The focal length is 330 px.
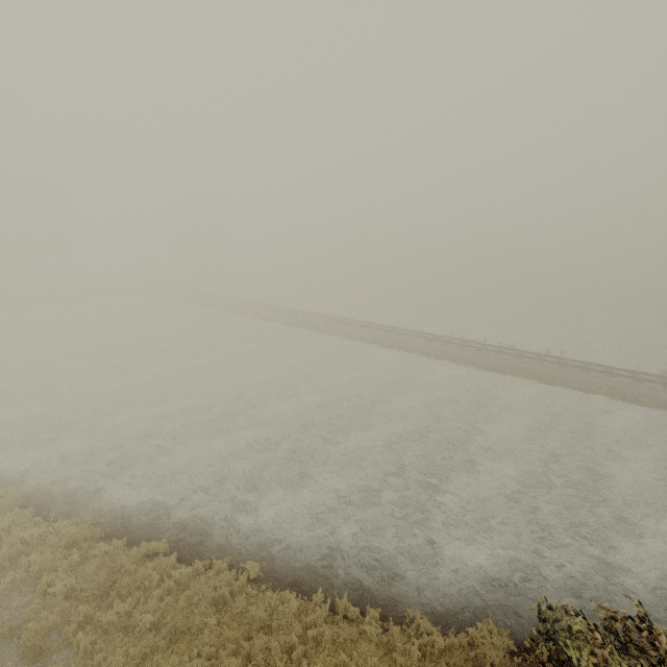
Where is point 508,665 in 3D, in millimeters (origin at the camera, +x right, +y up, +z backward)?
(3625, -6893, -6926)

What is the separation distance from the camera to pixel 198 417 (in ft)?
57.2

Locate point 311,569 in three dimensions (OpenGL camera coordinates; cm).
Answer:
(-62, -655, -926)

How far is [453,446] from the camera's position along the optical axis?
15656mm

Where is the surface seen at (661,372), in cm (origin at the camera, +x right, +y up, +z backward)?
(2374, -283, -2416)

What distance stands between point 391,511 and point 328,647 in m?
4.85

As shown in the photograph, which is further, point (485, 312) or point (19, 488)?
point (485, 312)

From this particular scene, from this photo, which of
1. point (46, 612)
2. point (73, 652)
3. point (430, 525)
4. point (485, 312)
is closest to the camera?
point (73, 652)

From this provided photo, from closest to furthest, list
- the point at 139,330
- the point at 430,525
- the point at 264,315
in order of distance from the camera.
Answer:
the point at 430,525
the point at 139,330
the point at 264,315

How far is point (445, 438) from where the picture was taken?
643 inches

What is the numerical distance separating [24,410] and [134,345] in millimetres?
11829

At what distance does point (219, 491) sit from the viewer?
1218 cm

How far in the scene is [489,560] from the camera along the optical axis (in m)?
9.88

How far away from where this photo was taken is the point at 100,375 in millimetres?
22188

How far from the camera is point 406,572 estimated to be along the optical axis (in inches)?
367

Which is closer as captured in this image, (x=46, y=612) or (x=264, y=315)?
(x=46, y=612)

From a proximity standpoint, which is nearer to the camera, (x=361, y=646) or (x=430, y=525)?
(x=361, y=646)

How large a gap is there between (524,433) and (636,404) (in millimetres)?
9406
